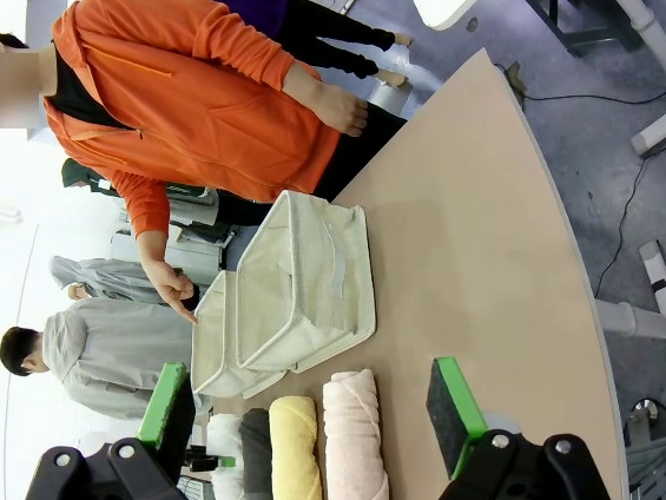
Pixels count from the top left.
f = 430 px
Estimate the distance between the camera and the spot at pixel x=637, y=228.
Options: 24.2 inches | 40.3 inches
40.3 inches
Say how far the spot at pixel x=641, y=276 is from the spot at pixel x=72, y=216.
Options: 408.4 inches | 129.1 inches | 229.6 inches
229.6 inches
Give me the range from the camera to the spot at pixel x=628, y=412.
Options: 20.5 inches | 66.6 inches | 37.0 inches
37.0 inches
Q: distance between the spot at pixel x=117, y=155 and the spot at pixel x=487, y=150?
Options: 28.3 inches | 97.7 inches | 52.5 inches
28.3 inches
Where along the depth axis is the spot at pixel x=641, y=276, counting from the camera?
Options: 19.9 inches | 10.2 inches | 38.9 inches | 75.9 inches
38.9 inches
